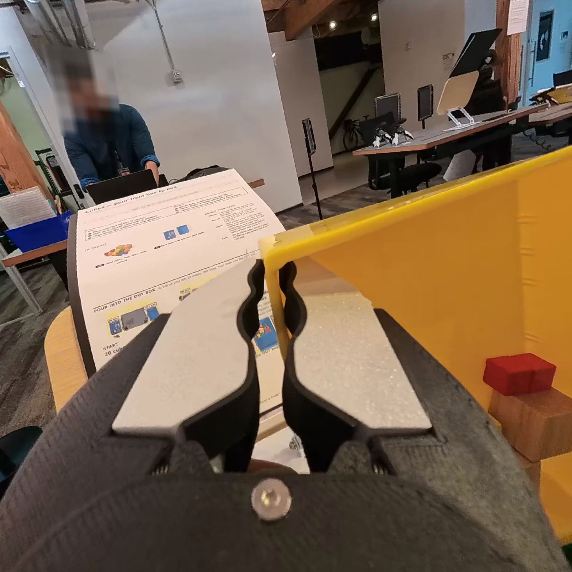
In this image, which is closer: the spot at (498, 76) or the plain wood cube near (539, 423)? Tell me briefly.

The plain wood cube near (539, 423) is closer to the camera.

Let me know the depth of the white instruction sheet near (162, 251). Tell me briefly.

Somewhere near 16.8 inches.

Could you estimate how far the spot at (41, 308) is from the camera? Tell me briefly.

Its depth is about 143.6 inches.

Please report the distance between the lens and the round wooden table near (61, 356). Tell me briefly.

Roughly 13.8 inches from the viewpoint.

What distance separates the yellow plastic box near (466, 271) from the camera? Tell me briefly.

About 8.6 inches from the camera.

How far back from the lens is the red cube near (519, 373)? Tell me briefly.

I'd estimate 9.0 inches.

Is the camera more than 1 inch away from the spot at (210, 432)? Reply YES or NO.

YES

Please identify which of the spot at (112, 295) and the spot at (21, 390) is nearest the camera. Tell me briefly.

That's the spot at (112, 295).

